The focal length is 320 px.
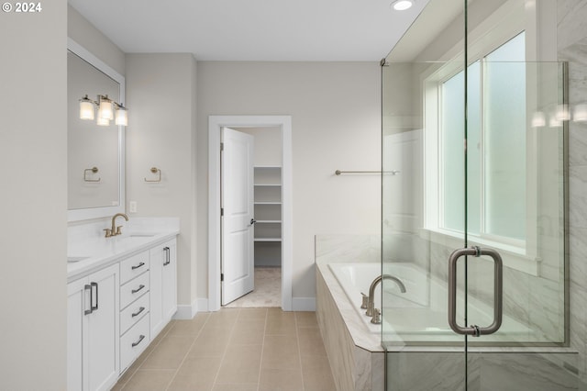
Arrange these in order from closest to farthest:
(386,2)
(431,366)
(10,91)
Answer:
1. (10,91)
2. (431,366)
3. (386,2)

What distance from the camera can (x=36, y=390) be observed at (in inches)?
38.2

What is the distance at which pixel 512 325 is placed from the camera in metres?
0.89

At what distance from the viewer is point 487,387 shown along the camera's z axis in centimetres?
95

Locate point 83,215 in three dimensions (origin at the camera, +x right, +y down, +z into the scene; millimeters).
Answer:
(-1734, 162, 2660)

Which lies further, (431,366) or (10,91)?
(431,366)

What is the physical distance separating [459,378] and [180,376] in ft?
6.33

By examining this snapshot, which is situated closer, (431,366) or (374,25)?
(431,366)

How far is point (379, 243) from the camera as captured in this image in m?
3.55

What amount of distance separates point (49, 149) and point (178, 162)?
231cm

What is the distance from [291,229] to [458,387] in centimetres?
257

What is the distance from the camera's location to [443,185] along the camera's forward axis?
1.10 metres

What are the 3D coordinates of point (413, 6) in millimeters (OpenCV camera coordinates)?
(939, -1478, 2533)

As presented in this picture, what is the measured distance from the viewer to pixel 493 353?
93cm

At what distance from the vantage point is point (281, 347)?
2.69 m

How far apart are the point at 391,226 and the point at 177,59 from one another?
288cm

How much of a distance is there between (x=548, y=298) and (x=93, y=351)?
2130mm

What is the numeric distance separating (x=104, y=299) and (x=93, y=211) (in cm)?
117

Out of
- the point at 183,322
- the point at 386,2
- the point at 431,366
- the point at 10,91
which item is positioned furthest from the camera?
the point at 183,322

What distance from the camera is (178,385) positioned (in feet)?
7.06

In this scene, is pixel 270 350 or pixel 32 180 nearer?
pixel 32 180

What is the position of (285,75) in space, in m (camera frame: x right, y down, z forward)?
(-0.09, -1.32, 3.55)

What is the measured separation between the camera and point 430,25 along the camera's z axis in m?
1.16
